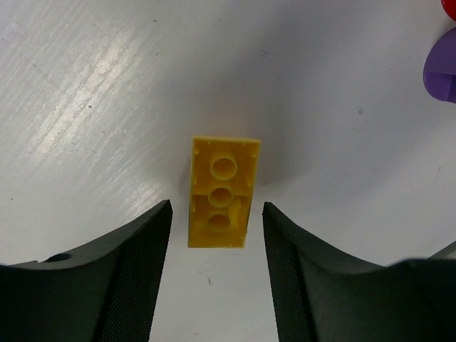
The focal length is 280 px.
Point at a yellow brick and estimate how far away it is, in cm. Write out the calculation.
Location: (224, 162)
Endpoints: (190, 191), (252, 194)
Span in the image = sqrt((252 - 190)**2 + (194 - 191)**2) = 62 px
Actual span ~ 3.0 cm
Distance from the camera = focal length * actual span / span in the image = 280 * 3.0 / 62 = 13.5 cm
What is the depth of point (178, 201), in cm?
16.4
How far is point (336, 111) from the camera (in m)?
0.148
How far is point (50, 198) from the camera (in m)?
0.156
